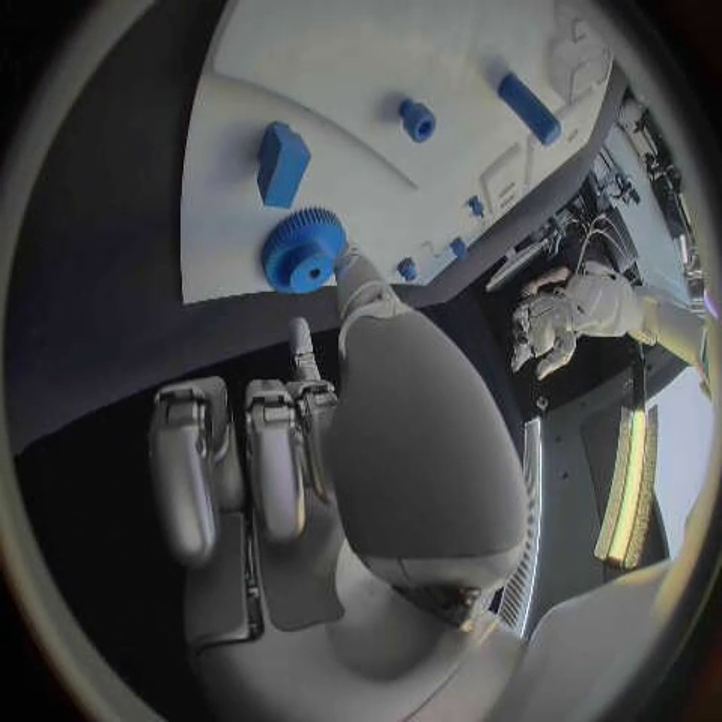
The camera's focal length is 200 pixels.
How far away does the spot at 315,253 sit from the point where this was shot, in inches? 4.5 in.
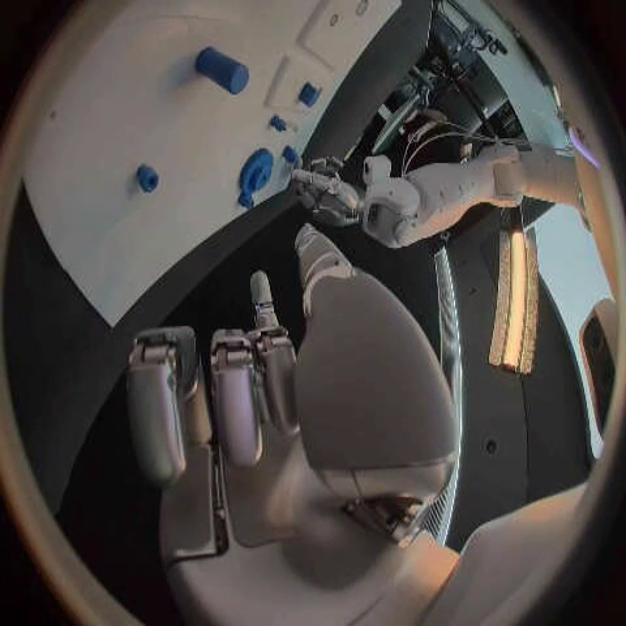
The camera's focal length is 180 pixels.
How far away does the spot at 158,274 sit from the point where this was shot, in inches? 6.8 in.
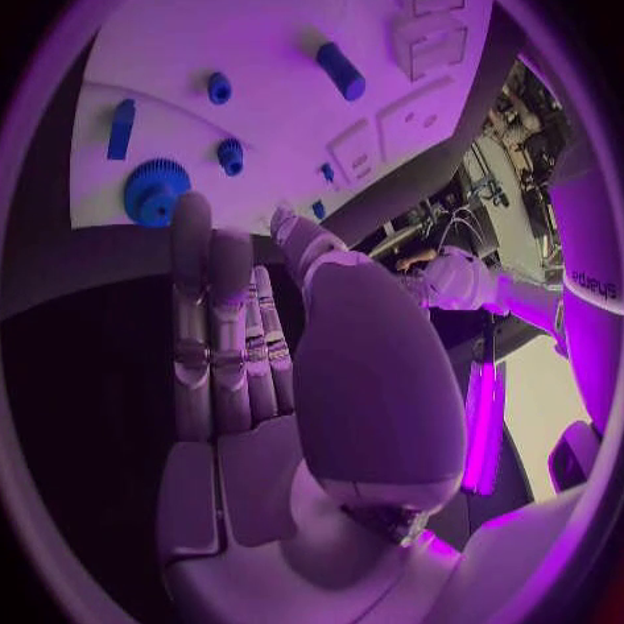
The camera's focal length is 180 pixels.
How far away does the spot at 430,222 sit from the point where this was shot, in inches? 47.6 in.
